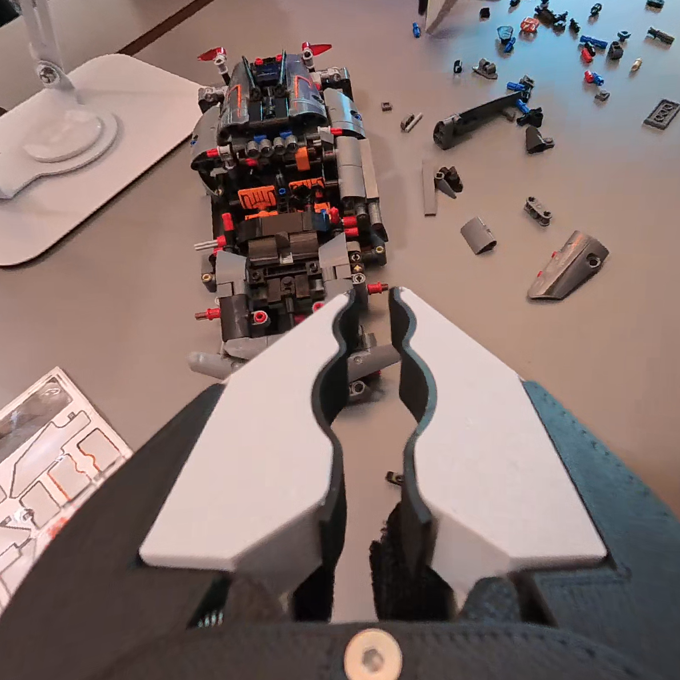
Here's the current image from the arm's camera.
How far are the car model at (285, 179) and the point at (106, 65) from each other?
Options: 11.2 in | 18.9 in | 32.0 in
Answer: 11.2 in
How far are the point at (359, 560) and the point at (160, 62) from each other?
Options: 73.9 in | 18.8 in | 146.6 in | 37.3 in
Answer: 18.8 in
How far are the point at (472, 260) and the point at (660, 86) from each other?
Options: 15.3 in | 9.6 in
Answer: 9.6 in
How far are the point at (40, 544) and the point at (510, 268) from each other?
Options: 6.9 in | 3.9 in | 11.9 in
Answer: 11.9 in
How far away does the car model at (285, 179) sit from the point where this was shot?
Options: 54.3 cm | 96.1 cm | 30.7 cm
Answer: 30.7 cm
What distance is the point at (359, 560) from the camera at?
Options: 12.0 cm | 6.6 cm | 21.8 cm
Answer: 21.8 cm
